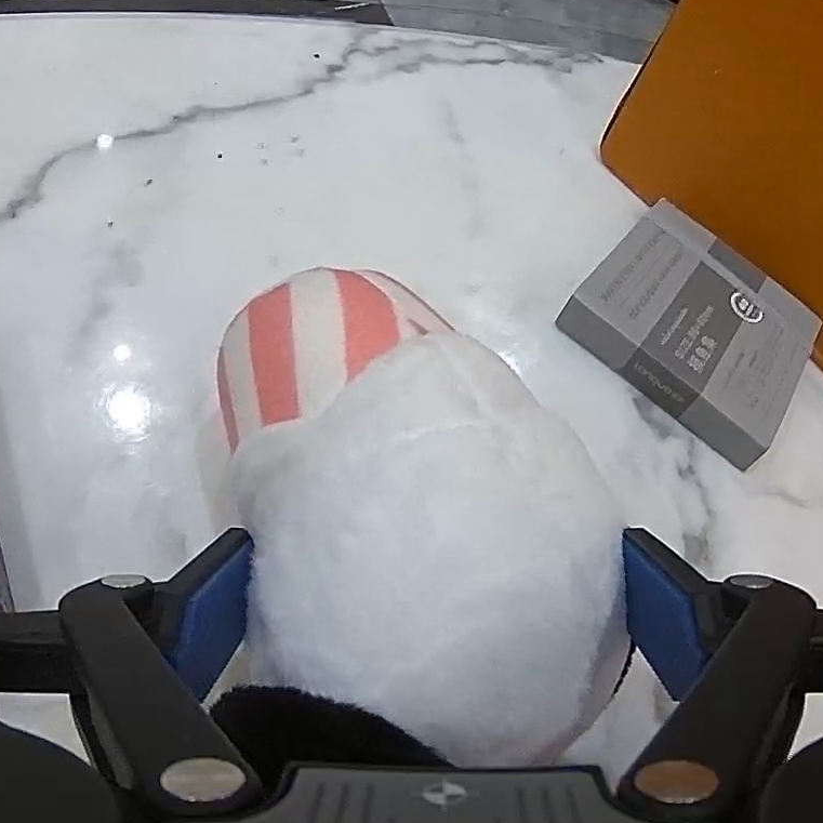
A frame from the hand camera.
### Measuring x from the photo's centre, increasing to the right, is the grey box @ <675, 312>'s horizontal error positive or negative?
A) negative
B) positive
B

### In a list sorted by decreasing x-coordinate, would an object exactly at the image centre come after or before the grey box @ <675, 312>?
A) after
B) before
A

